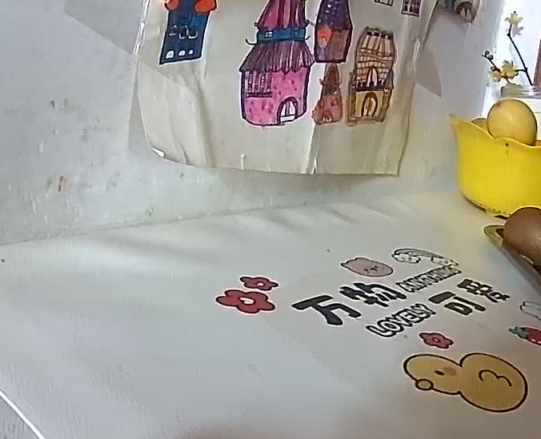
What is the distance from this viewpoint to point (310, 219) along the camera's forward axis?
0.51 meters

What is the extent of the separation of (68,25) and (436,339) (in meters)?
0.28

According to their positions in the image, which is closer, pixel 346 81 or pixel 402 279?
pixel 402 279

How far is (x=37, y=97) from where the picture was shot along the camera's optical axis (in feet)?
1.11

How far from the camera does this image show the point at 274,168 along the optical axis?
49.3 centimetres

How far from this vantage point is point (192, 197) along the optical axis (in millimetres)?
456

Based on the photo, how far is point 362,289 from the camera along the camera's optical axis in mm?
368

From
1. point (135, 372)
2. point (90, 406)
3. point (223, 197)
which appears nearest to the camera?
point (90, 406)

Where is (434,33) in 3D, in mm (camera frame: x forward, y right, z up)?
(659, 188, 224)

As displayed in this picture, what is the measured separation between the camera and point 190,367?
242 mm

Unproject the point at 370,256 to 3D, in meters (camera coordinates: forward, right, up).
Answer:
(0.438, 0.074, -0.027)

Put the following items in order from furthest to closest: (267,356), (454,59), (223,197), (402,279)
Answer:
(454,59) > (223,197) > (402,279) > (267,356)

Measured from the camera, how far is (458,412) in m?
0.24

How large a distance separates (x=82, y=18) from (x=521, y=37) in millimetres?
635

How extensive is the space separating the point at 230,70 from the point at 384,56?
0.21 metres

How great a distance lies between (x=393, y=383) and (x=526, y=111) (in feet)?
1.48

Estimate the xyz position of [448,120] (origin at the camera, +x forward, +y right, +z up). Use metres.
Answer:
(0.735, 0.226, 0.132)

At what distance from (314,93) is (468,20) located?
1.086ft

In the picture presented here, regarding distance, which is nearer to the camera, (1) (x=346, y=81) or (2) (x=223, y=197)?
(2) (x=223, y=197)

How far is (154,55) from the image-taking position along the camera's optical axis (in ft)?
1.28

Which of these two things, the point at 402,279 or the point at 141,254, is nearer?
the point at 141,254

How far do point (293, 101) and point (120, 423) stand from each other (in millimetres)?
354

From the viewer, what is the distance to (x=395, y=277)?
40.2 cm
